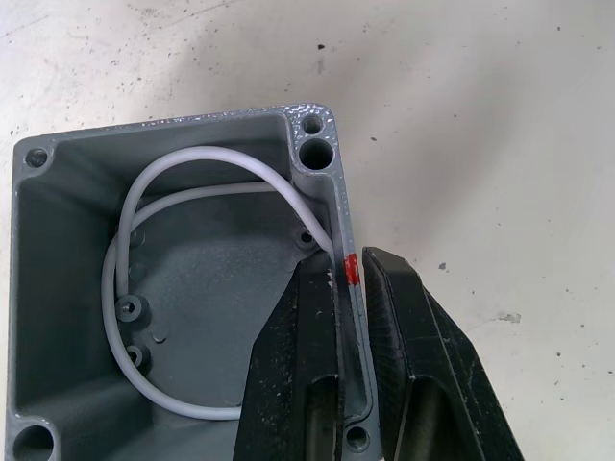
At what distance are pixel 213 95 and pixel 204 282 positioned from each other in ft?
0.22

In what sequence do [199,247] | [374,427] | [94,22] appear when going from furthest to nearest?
[94,22]
[199,247]
[374,427]

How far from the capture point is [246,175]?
0.11m

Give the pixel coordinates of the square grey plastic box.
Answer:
(58, 279)

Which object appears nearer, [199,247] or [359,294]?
[359,294]

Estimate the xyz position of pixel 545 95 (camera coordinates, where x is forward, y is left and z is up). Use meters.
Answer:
(0.124, -0.079, 0.044)

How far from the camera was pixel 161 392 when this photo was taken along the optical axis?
109 mm

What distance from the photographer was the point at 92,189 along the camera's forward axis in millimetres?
101

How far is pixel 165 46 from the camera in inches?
5.56

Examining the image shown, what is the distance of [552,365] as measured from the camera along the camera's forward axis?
0.363 feet

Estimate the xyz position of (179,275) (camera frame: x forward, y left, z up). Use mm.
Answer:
(114, 39, -14)

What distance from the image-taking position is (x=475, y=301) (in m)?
0.12

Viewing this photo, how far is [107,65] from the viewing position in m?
0.14

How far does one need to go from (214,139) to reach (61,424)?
70mm

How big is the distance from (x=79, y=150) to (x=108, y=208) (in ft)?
0.08

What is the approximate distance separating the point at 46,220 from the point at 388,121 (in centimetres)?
10.3

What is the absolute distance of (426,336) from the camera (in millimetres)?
65
